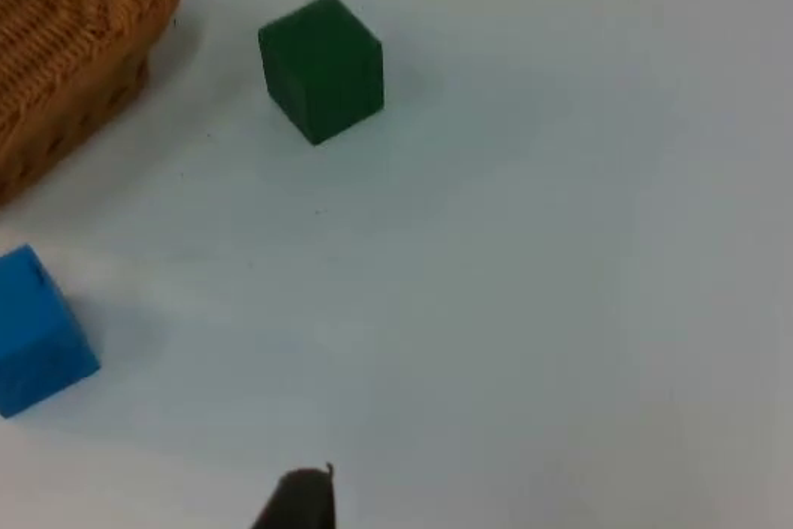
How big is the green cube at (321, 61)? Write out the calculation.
Real span ≈ 6.8 cm
Endpoints: (295, 11), (354, 124)
Span in the image = sqrt((354 - 295)^2 + (124 - 11)^2) = 127 px
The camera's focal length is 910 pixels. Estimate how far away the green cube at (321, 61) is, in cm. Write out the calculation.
Distance from the camera = focal length * real span / span in the image = 910 * 6.8 / 127 = 48.7 cm
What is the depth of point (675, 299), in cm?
45.1
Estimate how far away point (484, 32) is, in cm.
54.9
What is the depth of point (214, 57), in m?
0.546
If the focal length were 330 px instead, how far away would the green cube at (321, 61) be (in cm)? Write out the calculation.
Distance from the camera = focal length * real span / span in the image = 330 * 6.8 / 127 = 17.7 cm
